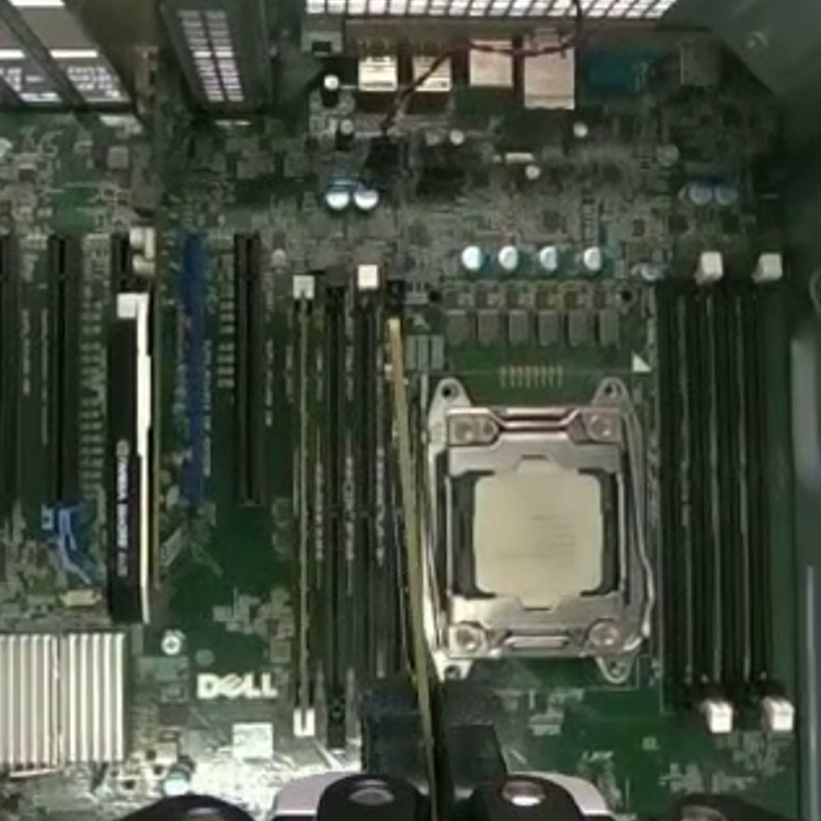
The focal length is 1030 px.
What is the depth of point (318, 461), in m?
0.346
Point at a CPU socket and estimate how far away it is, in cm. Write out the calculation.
Location: (536, 544)
Opposite edges: (540, 406), (540, 656)
Apparent span = 656 − 406 = 250 px
Real span ≈ 8.3 cm
Depth = focal length × real span ÷ apparent span = 1030 × 8.3 ÷ 250 = 34.2 cm
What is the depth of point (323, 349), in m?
0.347
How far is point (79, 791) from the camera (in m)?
0.338
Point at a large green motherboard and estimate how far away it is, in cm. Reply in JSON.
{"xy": [102, 643], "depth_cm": 33.3}
